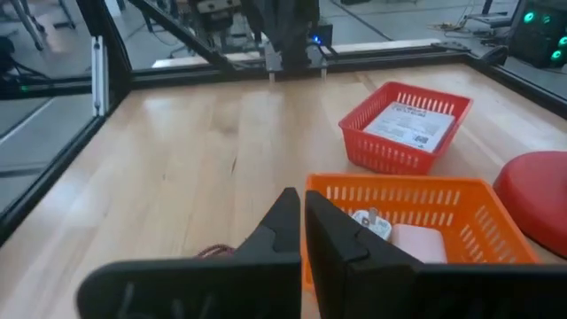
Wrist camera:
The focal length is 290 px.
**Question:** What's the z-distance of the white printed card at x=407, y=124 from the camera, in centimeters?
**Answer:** I'd say 37 cm.

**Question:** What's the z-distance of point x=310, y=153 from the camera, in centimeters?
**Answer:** I'd say 39 cm.

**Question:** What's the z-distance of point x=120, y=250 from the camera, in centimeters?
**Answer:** I'd say 28 cm.

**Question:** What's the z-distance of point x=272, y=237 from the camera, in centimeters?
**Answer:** I'd say 7 cm.

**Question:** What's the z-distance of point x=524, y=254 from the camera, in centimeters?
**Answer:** I'd say 19 cm.

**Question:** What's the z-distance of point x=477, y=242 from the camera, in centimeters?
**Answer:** I'd say 24 cm.

